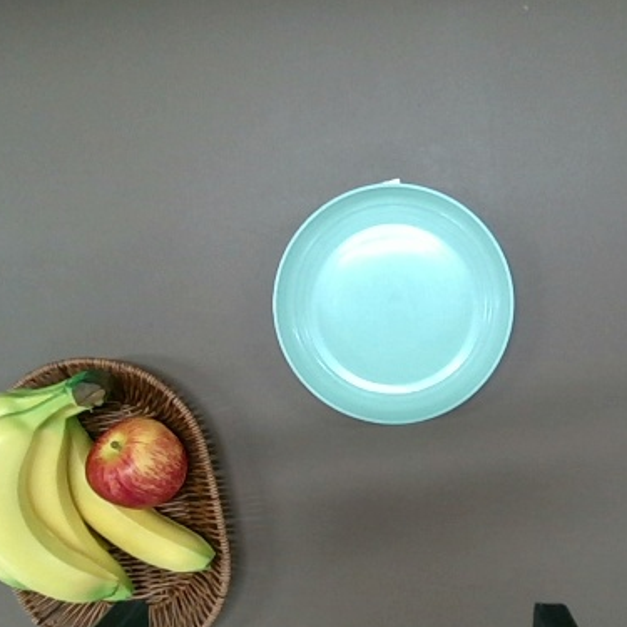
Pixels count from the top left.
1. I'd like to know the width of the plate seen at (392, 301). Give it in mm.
197 mm
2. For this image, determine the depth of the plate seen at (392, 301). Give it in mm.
548 mm
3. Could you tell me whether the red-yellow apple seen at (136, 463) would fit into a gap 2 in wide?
no
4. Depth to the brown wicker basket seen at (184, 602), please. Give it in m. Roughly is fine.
0.58 m
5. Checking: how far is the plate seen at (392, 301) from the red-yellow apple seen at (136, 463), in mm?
246 mm
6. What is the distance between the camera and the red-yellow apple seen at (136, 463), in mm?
517 mm
